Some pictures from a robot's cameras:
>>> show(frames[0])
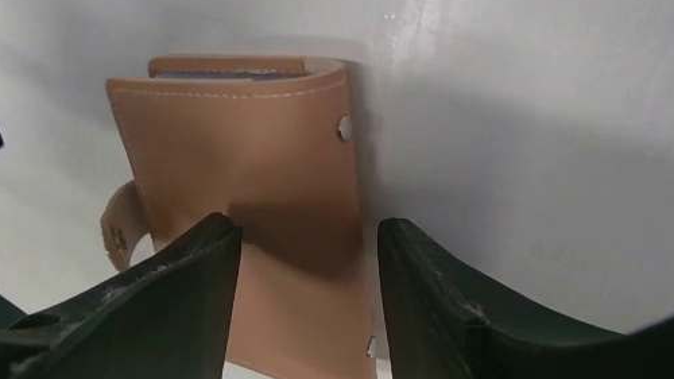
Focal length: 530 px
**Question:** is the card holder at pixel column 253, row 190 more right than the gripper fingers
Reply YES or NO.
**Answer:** NO

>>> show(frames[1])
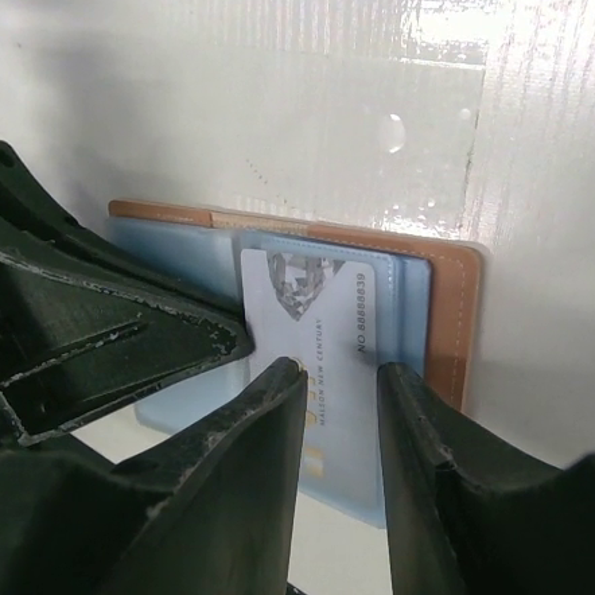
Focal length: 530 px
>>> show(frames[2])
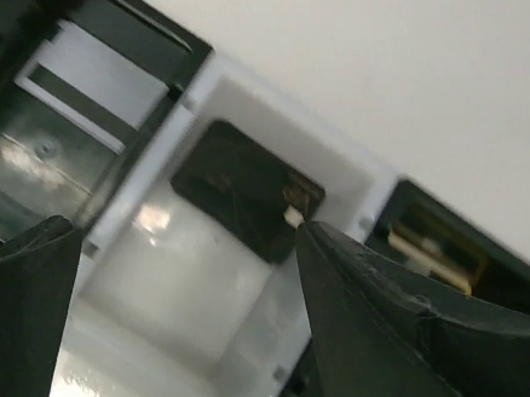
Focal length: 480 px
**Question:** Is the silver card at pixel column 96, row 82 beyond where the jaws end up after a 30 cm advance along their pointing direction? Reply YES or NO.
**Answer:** NO

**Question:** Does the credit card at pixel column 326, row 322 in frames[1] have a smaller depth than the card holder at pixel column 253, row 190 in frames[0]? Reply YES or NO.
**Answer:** NO

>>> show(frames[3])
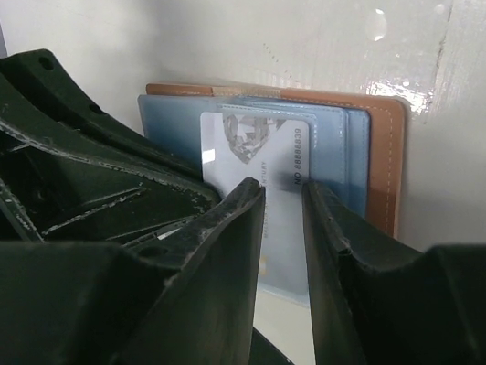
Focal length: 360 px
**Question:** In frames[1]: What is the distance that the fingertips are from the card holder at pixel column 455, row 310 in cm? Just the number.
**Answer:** 3.7

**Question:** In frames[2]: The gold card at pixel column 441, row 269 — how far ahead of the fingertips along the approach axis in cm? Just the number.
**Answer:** 4.8

